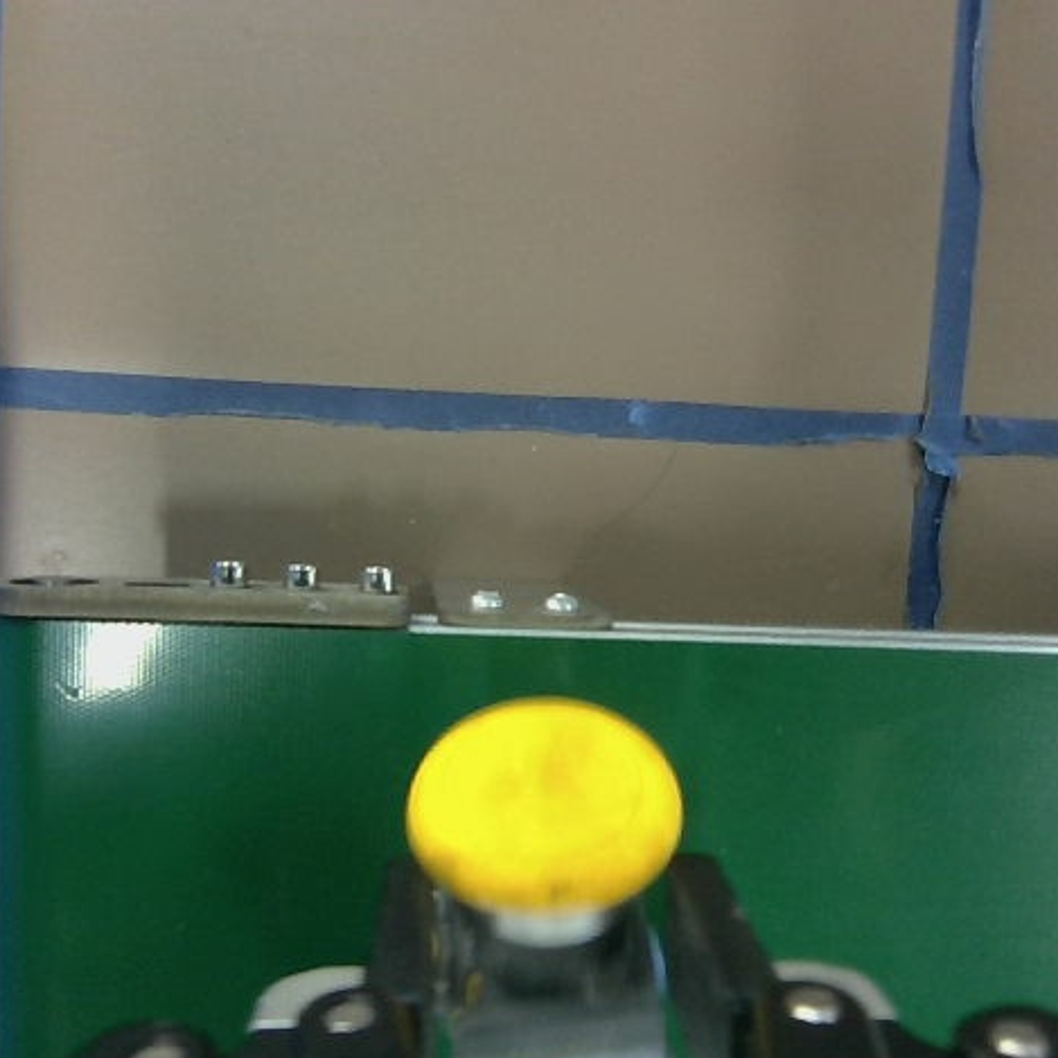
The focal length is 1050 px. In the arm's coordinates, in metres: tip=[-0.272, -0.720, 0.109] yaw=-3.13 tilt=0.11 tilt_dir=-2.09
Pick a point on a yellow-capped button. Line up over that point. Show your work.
Yellow-capped button: pixel (542, 806)
Where the gripper would land: (547, 920)
Offset right in the picture ≈ -0.001 m
Offset up in the picture ≈ 0.019 m
Picture right, in the arm's axes = (cos(yaw), sin(yaw)) = (cos(-3.13), sin(-3.13)) = (-1.000, -0.012)
Picture up, in the arm's axes = (-sin(yaw), cos(yaw)) = (0.012, -1.000)
Move = offset right × picture right + offset up × picture up = -0.001 × (-1.000, -0.012) + 0.019 × (0.012, -1.000) = (0.001, -0.019) m
New position = tip + move = (-0.272, -0.720) + (0.001, -0.019) = (-0.271, -0.739) m
Distance to move = √(0.001² + (-0.019)²) = 0.019 m
Lined up before the move (within 0.02 m)? 0.019 < 0.02, so yes
